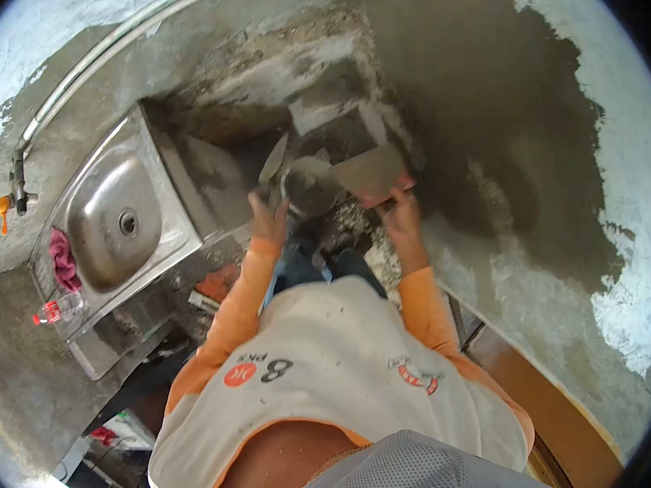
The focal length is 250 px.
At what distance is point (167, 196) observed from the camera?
0.505m

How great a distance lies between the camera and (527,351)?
52.2 centimetres

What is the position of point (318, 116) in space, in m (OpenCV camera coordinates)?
(-0.025, -0.578, 1.036)

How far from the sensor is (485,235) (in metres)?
0.588

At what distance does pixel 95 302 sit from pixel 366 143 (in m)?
1.433

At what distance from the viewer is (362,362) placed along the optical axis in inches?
10.25

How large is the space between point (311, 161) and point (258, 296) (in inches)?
35.23

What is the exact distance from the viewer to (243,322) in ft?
1.373

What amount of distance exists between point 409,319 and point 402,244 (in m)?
0.153

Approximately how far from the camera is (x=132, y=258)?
683 millimetres

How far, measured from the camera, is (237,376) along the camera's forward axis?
10.18 inches

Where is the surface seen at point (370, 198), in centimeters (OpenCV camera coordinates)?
(9.6, -9.7, 52.5)

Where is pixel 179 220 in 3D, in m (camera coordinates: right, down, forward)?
(-0.343, -0.057, 0.520)

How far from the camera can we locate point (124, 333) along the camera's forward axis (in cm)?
94.9

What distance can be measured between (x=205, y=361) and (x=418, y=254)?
1.438 ft

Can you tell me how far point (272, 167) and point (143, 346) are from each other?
1348 millimetres

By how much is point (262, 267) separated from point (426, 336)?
0.335 m

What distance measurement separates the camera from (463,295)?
0.940 metres
